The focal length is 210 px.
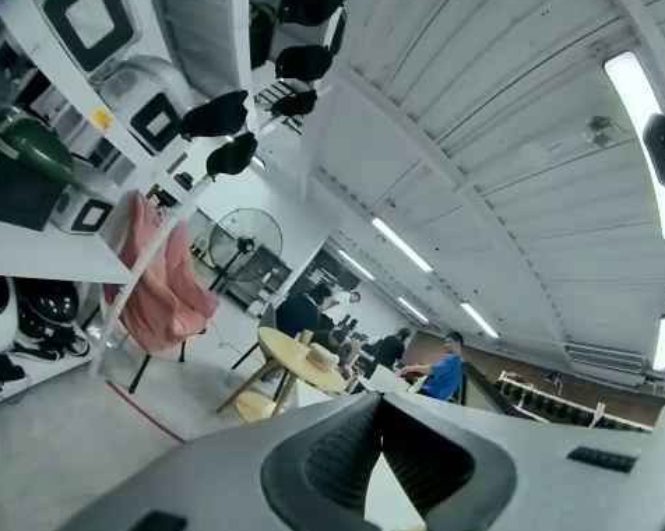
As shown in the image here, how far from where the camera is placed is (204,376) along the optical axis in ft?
4.821

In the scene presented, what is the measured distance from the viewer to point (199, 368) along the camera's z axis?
152.1cm

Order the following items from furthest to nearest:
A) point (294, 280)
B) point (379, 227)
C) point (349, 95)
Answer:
point (294, 280) > point (379, 227) > point (349, 95)

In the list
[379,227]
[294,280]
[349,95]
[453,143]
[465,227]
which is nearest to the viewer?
[453,143]

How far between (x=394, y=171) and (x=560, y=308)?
310.2 cm

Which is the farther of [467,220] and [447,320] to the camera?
[447,320]

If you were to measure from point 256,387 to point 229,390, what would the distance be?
0.354 m

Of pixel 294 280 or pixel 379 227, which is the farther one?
pixel 294 280

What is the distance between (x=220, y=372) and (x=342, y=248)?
3.376 meters

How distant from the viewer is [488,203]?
1867 mm

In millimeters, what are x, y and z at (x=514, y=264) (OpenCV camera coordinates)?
(2105, -64, 1893)

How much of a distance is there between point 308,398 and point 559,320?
12.624ft

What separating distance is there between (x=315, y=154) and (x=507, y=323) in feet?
15.721

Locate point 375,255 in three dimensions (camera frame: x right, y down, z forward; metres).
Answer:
(0.923, -0.240, 4.539)

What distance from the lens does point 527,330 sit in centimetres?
286.7

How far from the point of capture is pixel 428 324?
442.5 cm

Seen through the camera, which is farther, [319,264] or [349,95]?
[319,264]

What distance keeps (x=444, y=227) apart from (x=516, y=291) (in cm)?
155.0

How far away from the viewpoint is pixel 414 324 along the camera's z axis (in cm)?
455.6

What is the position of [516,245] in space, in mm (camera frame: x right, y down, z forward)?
(2147, -307, 1918)

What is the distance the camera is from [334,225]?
176.74 inches

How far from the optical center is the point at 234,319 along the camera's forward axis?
10.446 ft

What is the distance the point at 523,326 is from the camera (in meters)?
2.877
